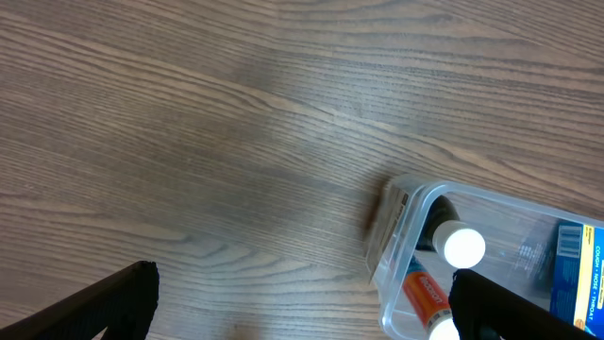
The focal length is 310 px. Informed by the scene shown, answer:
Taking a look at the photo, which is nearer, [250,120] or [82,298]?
[82,298]

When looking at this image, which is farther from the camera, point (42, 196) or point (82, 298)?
point (42, 196)

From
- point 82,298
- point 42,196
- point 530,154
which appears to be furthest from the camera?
point 530,154

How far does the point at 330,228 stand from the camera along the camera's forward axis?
1.064 ft

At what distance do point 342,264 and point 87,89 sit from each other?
0.31 meters

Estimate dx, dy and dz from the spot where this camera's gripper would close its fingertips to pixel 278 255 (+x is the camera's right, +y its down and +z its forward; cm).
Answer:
(-2.5, 5.6, 23.1)

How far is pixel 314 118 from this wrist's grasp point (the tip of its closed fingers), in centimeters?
22.7

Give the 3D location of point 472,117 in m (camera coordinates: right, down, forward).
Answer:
(0.174, -0.055, 0.314)

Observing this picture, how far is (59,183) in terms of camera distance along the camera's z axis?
0.30 metres

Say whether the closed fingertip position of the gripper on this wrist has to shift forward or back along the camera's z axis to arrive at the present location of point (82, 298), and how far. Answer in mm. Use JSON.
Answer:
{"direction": "back", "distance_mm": 28}

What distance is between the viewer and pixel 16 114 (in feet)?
0.94

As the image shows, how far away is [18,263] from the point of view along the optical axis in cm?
31.1

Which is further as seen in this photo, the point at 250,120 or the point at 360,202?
the point at 360,202

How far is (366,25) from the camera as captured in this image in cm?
29.3

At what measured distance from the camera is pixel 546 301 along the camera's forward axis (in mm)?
354

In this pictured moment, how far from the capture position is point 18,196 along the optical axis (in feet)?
0.98

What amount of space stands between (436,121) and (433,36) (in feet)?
0.27

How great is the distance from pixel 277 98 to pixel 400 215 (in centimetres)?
15.7

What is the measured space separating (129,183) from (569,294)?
1.511 ft

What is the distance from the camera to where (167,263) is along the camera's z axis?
0.32m

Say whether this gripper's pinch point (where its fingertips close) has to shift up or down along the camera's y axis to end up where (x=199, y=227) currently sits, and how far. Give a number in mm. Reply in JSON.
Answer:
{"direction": "down", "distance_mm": 24}

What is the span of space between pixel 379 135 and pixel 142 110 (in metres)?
0.23

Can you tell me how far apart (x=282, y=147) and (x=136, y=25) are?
176 millimetres

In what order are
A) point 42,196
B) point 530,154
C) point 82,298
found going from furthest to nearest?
point 530,154, point 42,196, point 82,298

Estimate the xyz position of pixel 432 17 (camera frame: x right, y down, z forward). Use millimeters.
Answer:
(125, -149, 296)

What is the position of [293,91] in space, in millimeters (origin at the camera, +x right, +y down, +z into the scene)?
(-10, -78, 299)

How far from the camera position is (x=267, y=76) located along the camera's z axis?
29.6 centimetres
